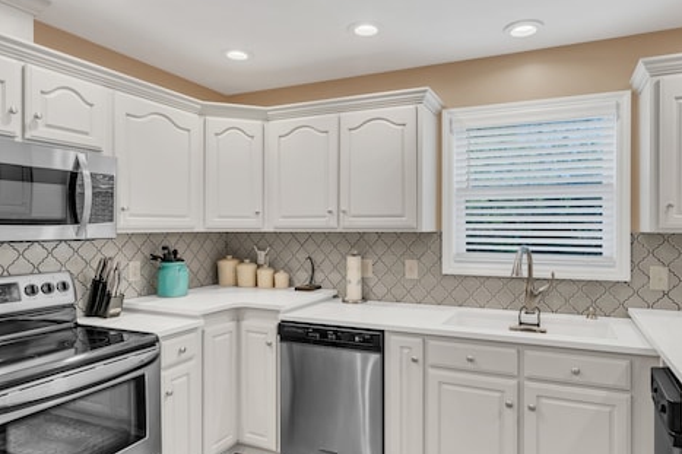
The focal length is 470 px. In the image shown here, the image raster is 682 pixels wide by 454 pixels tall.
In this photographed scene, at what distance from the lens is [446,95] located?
9.86 ft

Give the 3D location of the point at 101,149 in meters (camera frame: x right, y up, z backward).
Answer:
(-1.23, 0.40, -2.49)

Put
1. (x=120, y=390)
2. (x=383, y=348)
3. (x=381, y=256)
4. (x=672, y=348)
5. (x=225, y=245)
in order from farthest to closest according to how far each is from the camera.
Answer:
(x=225, y=245) > (x=381, y=256) > (x=383, y=348) > (x=120, y=390) > (x=672, y=348)

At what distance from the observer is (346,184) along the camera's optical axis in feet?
9.79

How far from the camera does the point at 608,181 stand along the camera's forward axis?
2.62m

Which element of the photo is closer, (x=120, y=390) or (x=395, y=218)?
(x=120, y=390)

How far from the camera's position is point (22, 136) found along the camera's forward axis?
6.97 ft

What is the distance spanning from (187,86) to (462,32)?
200cm

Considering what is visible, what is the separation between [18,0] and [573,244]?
307cm

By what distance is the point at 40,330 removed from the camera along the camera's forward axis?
7.46 feet

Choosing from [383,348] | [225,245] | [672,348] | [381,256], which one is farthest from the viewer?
[225,245]

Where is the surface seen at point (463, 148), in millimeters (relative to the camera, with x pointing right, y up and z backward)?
(785, 500, -2978)

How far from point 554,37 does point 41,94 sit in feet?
8.53

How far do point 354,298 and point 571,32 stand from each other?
201 centimetres

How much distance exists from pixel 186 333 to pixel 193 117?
142cm

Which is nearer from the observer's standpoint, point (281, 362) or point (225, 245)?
point (281, 362)

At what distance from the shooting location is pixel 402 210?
9.24ft

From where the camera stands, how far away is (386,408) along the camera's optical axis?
249 centimetres

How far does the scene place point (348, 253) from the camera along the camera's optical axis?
3287mm

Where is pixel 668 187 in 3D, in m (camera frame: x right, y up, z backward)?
(1.54, 0.18, -2.15)

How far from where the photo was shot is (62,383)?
1807 mm

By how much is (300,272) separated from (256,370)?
845 mm
